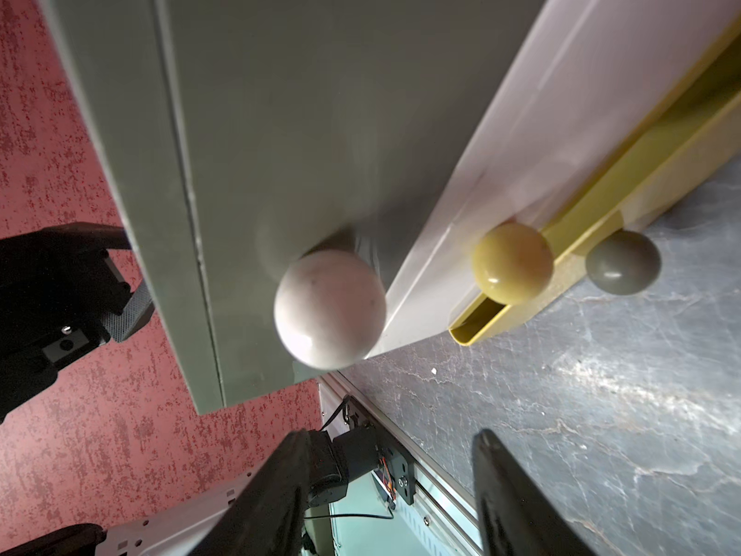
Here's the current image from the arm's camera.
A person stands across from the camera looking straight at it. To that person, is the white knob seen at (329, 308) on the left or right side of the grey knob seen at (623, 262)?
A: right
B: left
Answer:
A
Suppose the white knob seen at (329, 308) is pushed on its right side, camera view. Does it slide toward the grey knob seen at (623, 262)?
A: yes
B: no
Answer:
B
